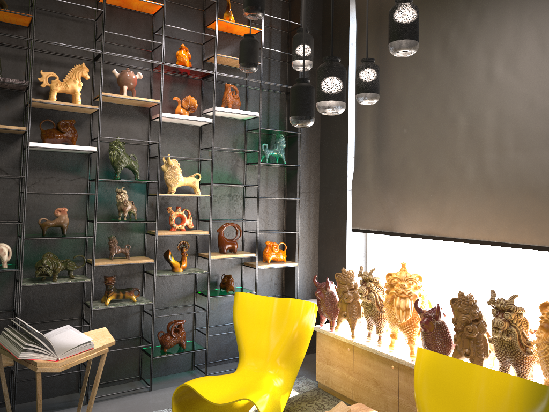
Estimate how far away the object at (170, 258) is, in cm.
419.9
